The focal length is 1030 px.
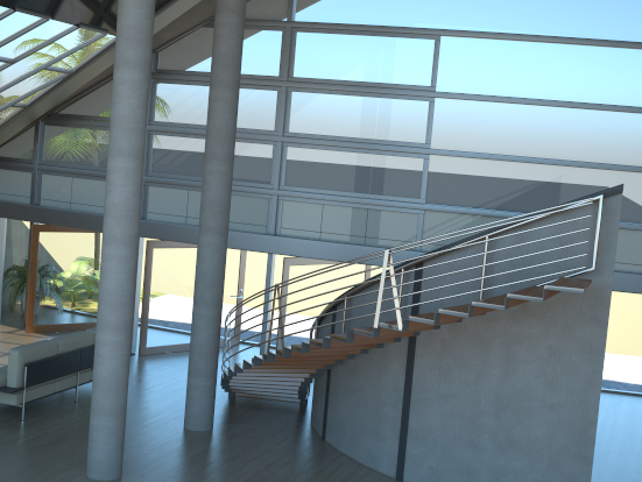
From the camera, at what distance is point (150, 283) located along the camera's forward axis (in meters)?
17.5

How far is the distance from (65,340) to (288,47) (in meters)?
6.07

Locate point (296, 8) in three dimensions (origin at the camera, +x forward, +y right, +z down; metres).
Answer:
(16.80, -0.40, -3.78)

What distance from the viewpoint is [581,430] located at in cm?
1072

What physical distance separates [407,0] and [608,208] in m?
6.89

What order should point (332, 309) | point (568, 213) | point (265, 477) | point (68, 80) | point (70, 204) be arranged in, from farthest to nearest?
point (70, 204) > point (68, 80) > point (332, 309) > point (265, 477) > point (568, 213)

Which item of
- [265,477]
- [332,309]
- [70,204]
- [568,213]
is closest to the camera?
[568,213]

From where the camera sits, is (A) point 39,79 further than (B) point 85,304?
No

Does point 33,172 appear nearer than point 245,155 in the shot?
No

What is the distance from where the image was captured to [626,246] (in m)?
15.8

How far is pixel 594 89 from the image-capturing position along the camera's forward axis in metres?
15.7

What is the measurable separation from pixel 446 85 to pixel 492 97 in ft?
2.44

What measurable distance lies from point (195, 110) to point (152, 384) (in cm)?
482

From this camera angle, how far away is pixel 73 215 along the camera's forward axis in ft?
60.2

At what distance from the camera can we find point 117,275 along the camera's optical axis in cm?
1093

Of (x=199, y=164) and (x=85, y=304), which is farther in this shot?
(x=85, y=304)

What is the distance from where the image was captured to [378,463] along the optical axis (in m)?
12.2

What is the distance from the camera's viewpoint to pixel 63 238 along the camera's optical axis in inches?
746

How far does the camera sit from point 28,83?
16.8 metres

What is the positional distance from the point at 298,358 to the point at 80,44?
6.84 metres

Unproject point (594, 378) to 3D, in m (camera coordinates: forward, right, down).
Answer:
(10.65, 2.84, 1.43)

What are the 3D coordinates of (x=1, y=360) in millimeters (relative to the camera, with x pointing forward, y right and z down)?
(16393, -5028, 1882)

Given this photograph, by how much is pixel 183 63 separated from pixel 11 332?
5.77 m
